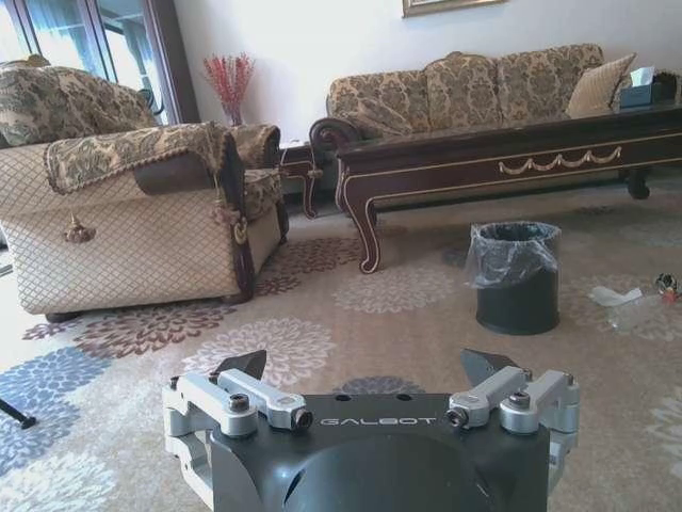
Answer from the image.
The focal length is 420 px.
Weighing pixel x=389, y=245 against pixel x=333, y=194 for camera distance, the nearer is pixel x=389, y=245.
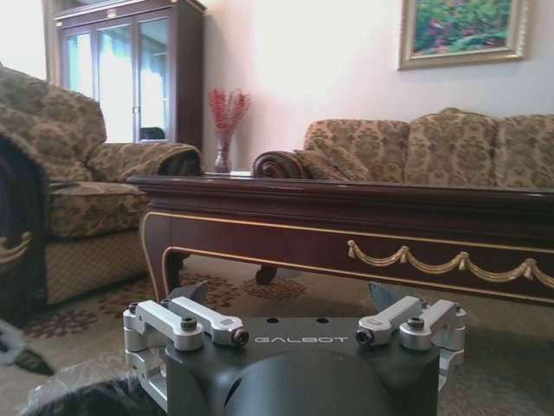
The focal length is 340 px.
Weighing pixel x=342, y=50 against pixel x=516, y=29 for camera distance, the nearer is pixel x=516, y=29.
